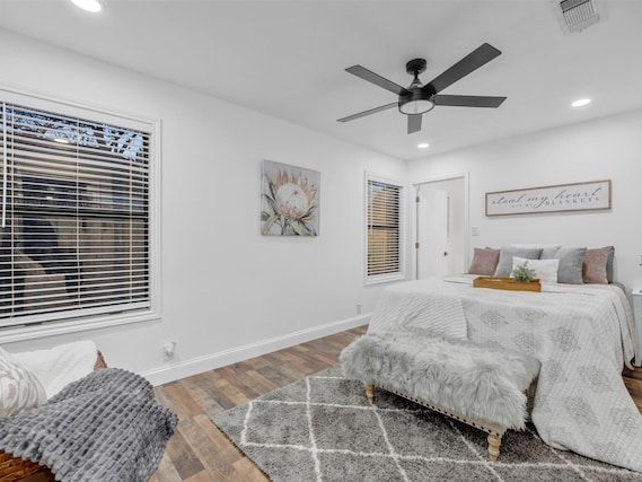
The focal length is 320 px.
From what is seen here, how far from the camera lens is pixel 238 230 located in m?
3.13

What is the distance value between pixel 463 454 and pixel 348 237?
2806 millimetres

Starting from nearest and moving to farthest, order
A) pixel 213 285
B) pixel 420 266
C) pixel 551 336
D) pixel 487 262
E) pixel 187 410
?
1. pixel 551 336
2. pixel 187 410
3. pixel 213 285
4. pixel 487 262
5. pixel 420 266

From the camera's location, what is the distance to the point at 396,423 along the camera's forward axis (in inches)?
77.9

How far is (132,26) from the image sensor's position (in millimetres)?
2032

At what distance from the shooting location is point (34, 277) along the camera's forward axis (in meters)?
2.21

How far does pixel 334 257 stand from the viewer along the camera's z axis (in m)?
4.03

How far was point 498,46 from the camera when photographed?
208 centimetres

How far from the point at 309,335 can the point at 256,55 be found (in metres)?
2.85

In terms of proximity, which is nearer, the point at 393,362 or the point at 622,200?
the point at 393,362

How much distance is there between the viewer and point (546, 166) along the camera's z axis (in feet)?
11.8

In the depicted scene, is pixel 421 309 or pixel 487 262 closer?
pixel 421 309

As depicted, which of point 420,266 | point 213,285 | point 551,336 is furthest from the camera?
point 420,266

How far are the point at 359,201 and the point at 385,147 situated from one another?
850 millimetres

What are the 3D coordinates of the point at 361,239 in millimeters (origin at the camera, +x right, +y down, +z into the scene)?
(577, -15, 4367)

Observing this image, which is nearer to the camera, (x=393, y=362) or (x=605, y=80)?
(x=393, y=362)

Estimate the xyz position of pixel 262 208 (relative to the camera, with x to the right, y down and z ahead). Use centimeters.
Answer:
(-59, -34, 329)

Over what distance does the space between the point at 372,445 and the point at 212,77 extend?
2.89 metres

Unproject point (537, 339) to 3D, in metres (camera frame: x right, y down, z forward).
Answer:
(1.36, 0.61, 1.90)

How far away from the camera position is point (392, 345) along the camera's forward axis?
6.79 ft

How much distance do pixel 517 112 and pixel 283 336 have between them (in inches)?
133

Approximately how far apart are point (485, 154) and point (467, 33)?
2.53 m

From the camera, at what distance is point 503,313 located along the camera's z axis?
2.07m
